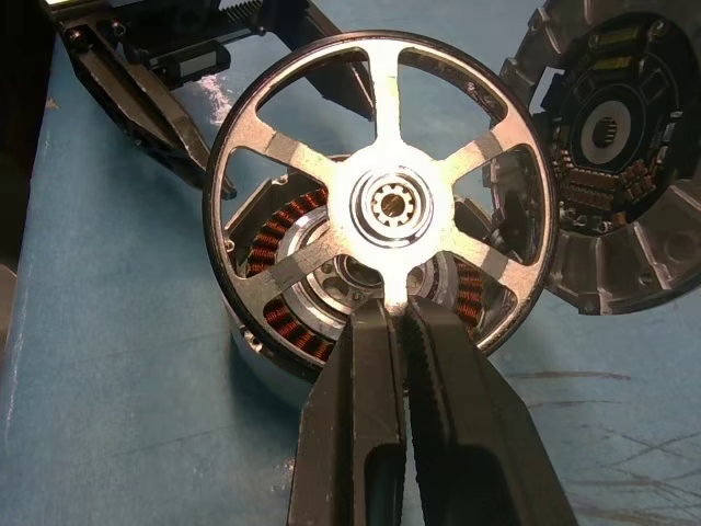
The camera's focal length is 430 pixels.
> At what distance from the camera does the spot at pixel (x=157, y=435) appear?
About 13.6 cm
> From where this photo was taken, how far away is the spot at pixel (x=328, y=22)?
About 18.1 cm
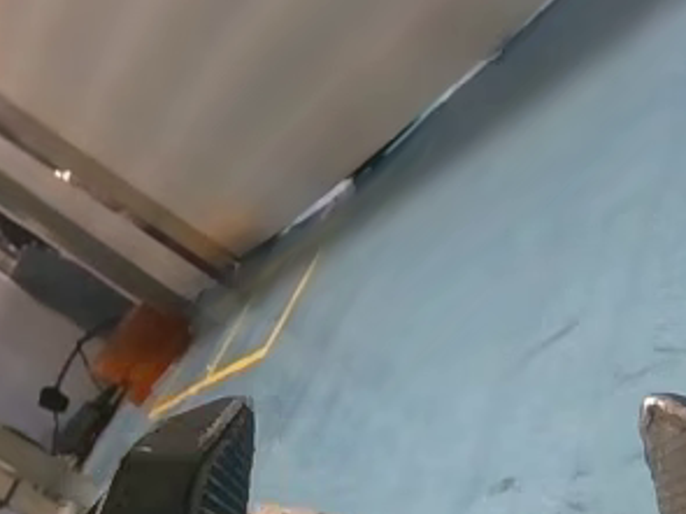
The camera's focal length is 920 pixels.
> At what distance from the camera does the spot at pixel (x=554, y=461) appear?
About 32.5 cm
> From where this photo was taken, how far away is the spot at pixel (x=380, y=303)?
About 62.4 cm
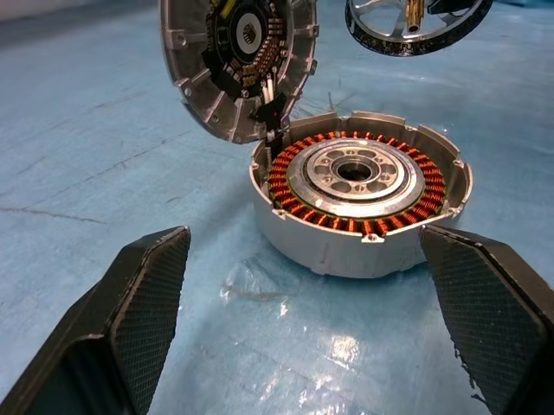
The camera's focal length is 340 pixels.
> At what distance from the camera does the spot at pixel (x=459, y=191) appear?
About 14.3 cm
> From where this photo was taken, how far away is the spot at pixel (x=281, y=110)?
About 16.9 cm
